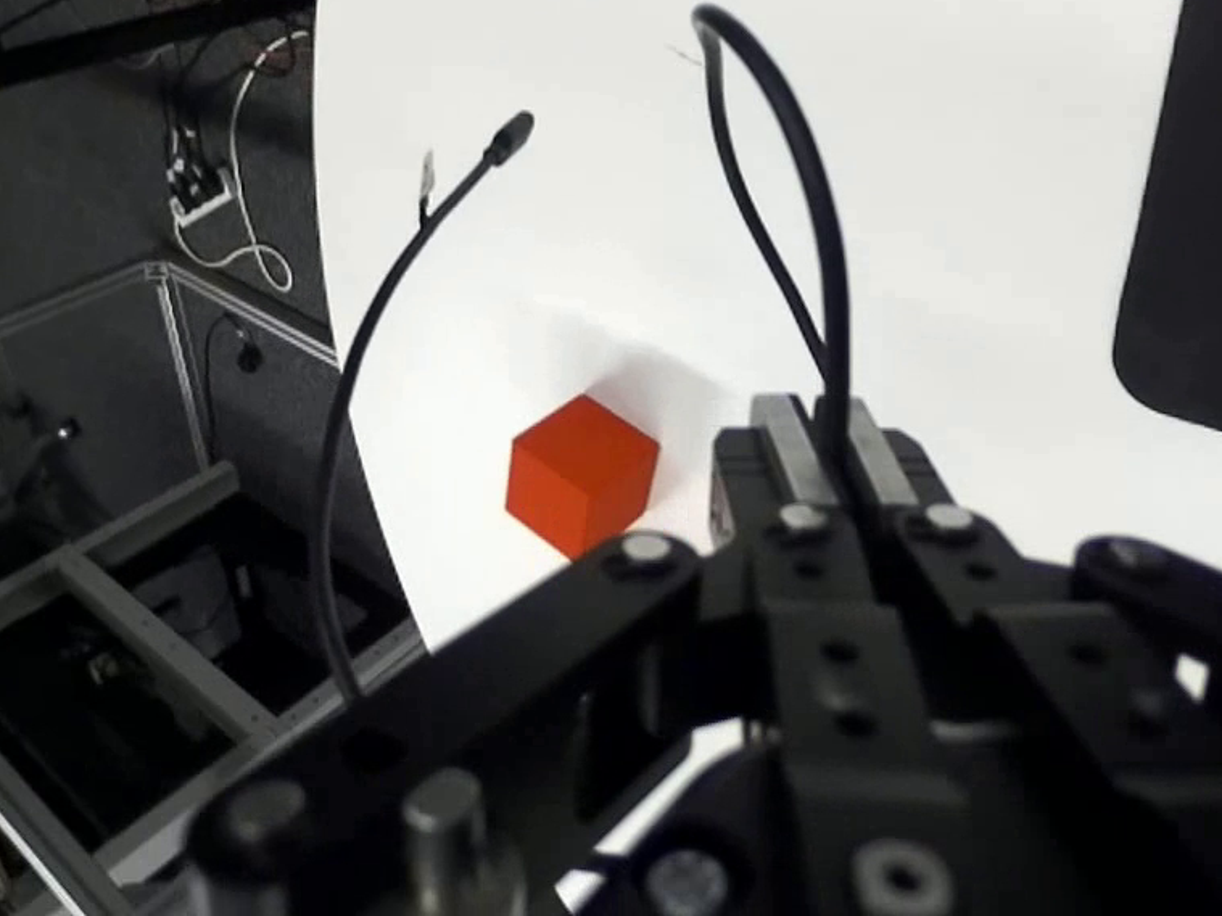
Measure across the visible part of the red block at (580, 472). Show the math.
Actual size ≈ 7.1 cm
Edge pixels: (535, 532), (622, 419)
Apparent size = sqrt((622 - 535)^2 + (532 - 419)^2) = 143 px
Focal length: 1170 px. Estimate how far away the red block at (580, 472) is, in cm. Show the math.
Distance = focal length * actual size / apparent size = 1170 * 7.1 / 143 = 58.1 cm
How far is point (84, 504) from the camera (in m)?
4.585
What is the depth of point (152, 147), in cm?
276.9
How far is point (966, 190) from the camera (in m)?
0.388
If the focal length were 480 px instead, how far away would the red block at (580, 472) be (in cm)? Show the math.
Distance = focal length * actual size / apparent size = 480 * 7.1 / 143 = 23.8 cm
